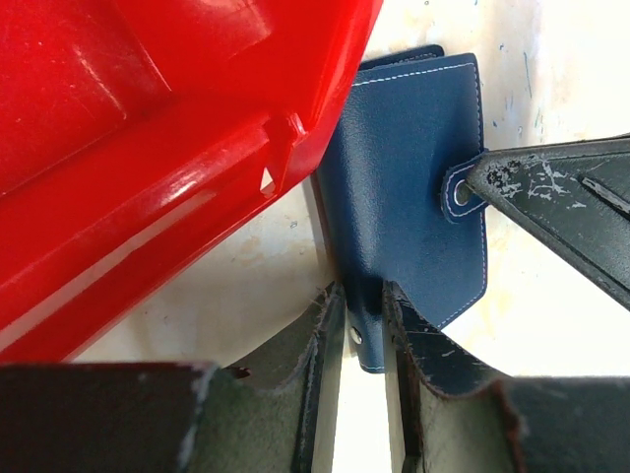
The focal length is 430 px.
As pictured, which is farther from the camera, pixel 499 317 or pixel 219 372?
pixel 499 317

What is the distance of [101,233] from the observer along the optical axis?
0.069 m

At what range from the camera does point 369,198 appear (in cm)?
13.8

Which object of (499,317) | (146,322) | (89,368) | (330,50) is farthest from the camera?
(499,317)

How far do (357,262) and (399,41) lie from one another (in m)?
0.082

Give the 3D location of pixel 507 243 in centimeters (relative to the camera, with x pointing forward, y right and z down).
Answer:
(22.2, 10.5, 0.4)

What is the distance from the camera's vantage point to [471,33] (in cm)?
17.5

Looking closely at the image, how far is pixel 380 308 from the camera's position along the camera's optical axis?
149 millimetres

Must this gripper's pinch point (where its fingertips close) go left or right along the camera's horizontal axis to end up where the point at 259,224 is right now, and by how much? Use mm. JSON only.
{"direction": "left", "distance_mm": 32}

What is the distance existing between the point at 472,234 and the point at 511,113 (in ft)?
0.248

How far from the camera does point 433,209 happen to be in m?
0.155

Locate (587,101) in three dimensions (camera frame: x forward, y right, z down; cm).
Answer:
(25.5, 17.5, -8.7)

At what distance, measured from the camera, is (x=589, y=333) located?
33.0cm

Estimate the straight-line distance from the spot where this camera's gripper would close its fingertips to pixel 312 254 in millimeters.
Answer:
21

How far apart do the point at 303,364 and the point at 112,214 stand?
0.044 meters

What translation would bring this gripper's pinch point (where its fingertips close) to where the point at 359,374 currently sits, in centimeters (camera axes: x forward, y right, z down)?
(2.1, 0.2, 3.6)

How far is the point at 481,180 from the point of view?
140mm

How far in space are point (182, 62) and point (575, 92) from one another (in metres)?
0.242

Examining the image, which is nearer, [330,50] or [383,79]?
[330,50]

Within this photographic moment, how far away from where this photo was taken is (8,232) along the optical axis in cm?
7.0

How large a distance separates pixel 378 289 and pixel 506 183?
5.6 cm

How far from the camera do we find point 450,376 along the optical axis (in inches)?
2.96

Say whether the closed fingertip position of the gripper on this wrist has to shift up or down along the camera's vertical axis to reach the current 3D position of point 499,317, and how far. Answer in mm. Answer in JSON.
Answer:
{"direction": "down", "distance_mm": 27}

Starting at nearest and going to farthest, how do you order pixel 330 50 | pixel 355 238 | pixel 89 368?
pixel 89 368 < pixel 330 50 < pixel 355 238

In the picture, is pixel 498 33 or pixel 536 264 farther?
pixel 536 264

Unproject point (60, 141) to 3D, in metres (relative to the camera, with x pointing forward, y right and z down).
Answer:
(0.098, -0.055, -0.021)

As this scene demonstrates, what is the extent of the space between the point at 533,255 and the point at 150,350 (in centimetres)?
21.6
